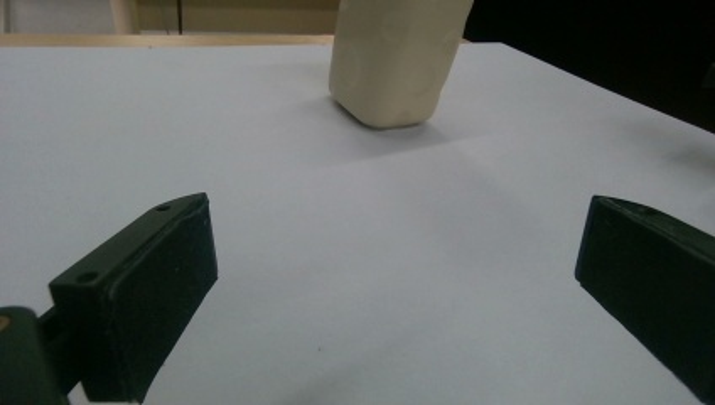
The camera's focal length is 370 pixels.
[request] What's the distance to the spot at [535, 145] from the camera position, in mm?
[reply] 358 millimetres
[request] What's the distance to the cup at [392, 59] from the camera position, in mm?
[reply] 267 millimetres
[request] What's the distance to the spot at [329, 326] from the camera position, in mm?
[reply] 162 millimetres
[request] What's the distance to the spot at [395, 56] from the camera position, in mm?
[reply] 265 millimetres
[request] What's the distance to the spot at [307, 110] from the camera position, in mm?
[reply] 317 millimetres
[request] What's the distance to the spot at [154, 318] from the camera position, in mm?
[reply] 68 millimetres
